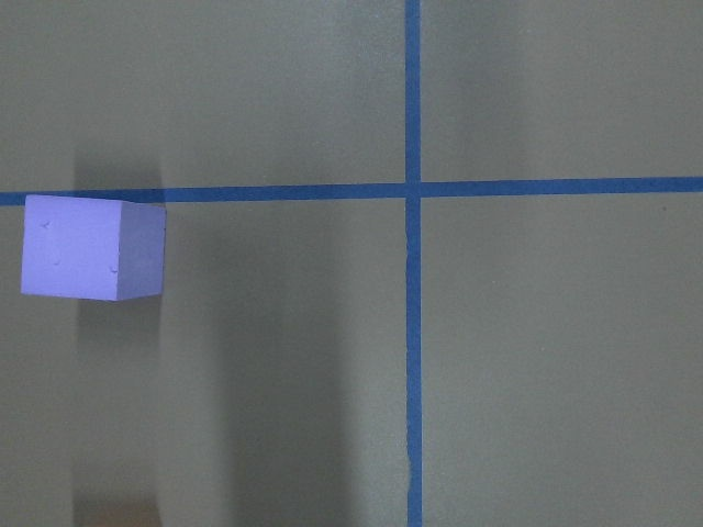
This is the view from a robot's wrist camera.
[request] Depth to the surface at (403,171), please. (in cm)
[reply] 34.7 cm
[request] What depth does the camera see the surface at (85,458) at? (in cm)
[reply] 36.5 cm
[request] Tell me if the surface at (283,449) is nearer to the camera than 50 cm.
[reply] yes
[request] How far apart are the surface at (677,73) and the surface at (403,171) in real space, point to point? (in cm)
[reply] 19.0 cm
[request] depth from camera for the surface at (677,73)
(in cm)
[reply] 33.3 cm
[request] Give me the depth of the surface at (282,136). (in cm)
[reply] 35.3 cm
